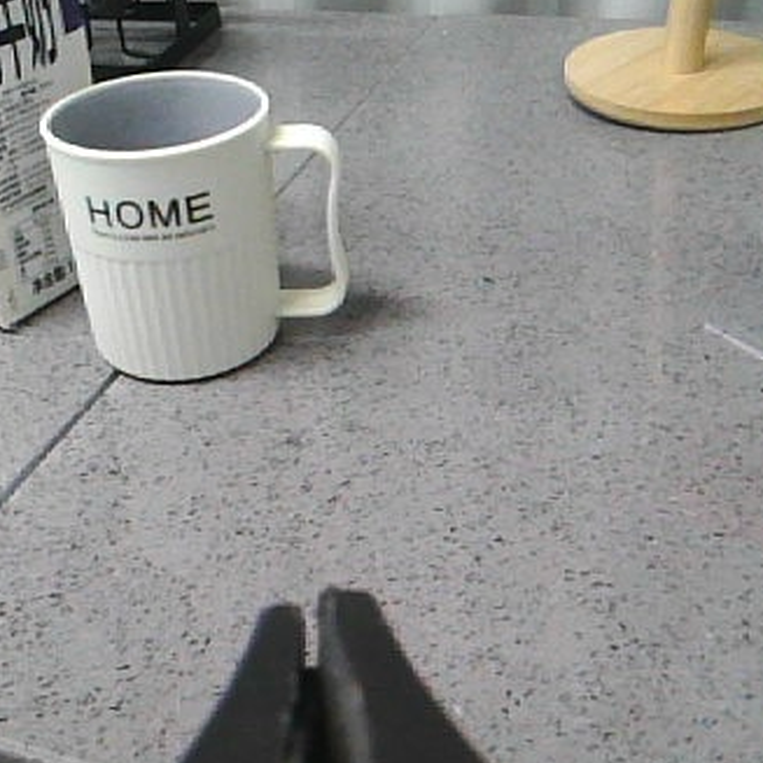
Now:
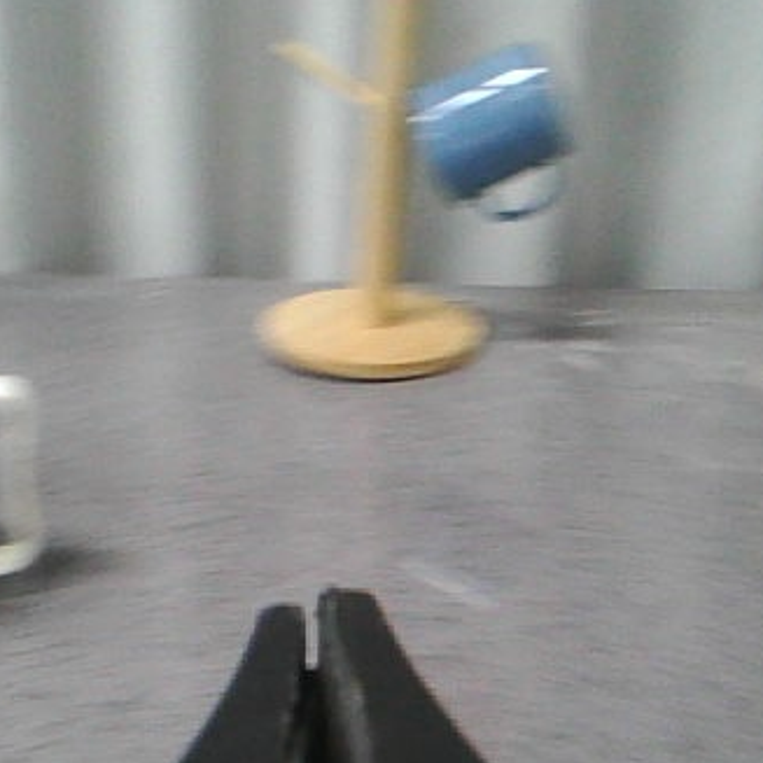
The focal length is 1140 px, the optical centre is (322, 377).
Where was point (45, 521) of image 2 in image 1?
[352, 265]
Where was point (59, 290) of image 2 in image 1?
[347, 28]
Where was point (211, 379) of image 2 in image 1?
[507, 126]
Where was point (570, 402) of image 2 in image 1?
out of view
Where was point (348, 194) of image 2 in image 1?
out of view
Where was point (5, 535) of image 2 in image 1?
[315, 278]
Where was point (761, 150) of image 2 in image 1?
out of view
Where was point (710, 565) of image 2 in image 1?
out of view
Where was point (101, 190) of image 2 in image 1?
out of view
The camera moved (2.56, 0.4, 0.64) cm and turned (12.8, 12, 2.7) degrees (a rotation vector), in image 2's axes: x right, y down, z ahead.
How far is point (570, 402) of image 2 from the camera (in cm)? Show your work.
Match in image 1: out of view, so can't triangulate
Estimated depth ~ 59.8 cm
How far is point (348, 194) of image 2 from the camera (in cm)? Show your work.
Match in image 1: out of view, so can't triangulate
Estimated depth ~ 78.3 cm
